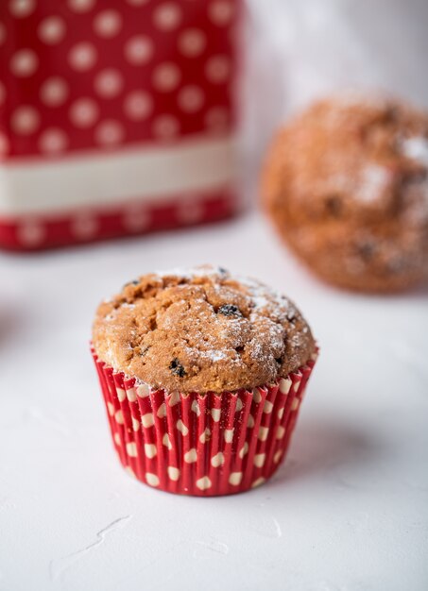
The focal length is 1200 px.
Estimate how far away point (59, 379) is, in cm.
43.8
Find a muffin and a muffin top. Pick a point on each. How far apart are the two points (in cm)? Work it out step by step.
Muffin: pixel (200, 378), depth ≈ 35.8 cm
Muffin top: pixel (200, 332), depth ≈ 36.8 cm
Offset across the image ≈ 1.3 cm
Depth offset = 36.8 - 35.8 = 1.0 cm
Distance = √(offset across the image² + depth offset²) = √(1.3² + 1.0²) = 1.6 cm
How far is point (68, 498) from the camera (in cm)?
37.8
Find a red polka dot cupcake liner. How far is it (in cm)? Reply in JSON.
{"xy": [202, 432], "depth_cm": 36.6}
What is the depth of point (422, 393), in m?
0.434
